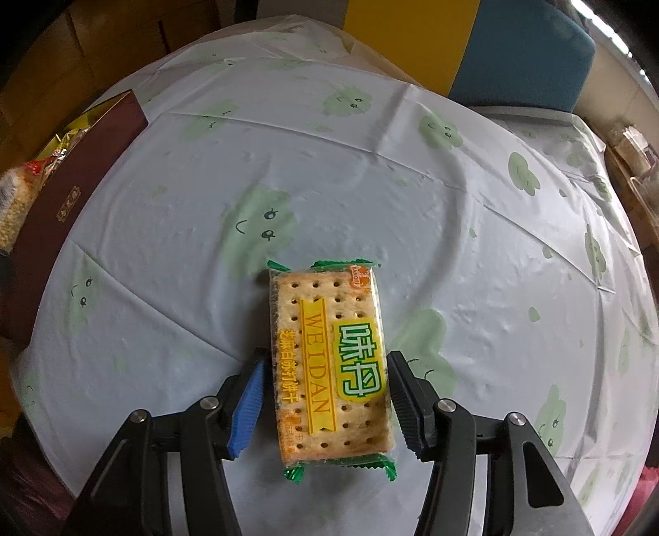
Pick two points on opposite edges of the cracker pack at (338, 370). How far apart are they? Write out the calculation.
Real span ≈ 4.8 cm
Opposite edges: (273, 375), (387, 367)
Span in the image = √((387 - 273)² + (375 - 367)²) = 114 px
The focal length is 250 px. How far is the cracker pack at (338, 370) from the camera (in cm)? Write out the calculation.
Depth = focal length · real span / span in the image = 250 · 4.8 / 114 = 10.5 cm
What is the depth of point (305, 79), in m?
0.213
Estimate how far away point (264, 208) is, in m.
0.149
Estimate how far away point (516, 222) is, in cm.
15.8
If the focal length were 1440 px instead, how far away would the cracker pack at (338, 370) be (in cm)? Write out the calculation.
Depth = focal length · real span / span in the image = 1440 · 4.8 / 114 = 60.6 cm
